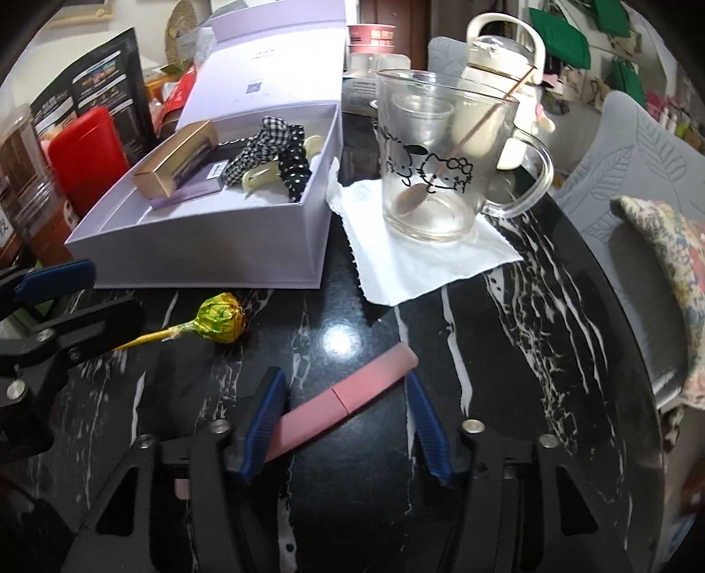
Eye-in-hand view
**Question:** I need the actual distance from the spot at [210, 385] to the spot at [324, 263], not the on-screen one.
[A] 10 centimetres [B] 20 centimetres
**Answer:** [A]

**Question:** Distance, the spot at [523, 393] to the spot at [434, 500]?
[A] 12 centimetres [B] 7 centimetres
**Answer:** [B]

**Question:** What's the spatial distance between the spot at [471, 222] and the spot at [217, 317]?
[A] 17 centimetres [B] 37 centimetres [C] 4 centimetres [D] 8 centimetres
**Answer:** [A]

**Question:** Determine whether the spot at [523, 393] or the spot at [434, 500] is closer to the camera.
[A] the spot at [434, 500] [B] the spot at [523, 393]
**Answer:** [A]

